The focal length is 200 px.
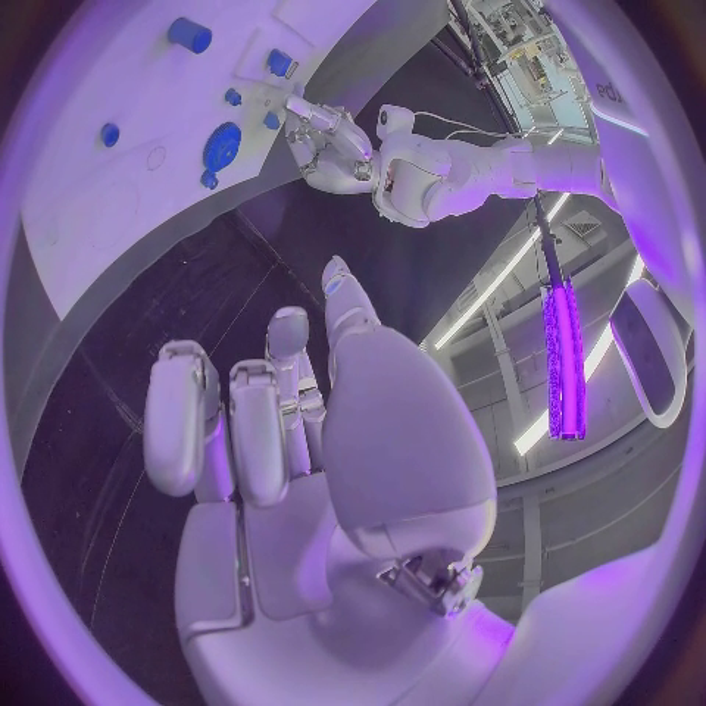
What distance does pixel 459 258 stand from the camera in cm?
116.7

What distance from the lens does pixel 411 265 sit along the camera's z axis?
116.1cm

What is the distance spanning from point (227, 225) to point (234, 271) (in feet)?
0.54

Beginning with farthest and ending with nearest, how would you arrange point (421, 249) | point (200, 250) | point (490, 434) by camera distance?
point (490, 434), point (421, 249), point (200, 250)

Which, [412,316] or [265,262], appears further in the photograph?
[412,316]

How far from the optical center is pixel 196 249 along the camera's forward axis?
584 mm

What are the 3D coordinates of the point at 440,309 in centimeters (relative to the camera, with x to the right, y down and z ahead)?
(67.2, -24.6, 131.9)

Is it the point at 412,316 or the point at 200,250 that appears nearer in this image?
the point at 200,250

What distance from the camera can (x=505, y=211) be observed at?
3.360 ft

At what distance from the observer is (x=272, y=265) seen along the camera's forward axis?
861mm

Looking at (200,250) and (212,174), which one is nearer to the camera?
(212,174)

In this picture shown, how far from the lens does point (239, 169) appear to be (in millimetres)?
263

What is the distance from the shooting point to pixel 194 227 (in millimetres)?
263

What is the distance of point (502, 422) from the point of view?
6.969 feet

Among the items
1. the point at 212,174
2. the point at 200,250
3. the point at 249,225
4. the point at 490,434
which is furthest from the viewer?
the point at 490,434

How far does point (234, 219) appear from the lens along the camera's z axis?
709 millimetres

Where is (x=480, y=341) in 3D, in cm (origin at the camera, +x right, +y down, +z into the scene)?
(217.5, -13.6, 280.8)

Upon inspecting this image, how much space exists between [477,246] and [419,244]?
0.47 meters

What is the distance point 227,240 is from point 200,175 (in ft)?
2.00

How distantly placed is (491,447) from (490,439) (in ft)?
0.38

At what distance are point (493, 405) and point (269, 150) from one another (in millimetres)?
3166

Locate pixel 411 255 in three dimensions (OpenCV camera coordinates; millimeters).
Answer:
(397, -480, 1131)

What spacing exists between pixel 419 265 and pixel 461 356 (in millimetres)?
2375
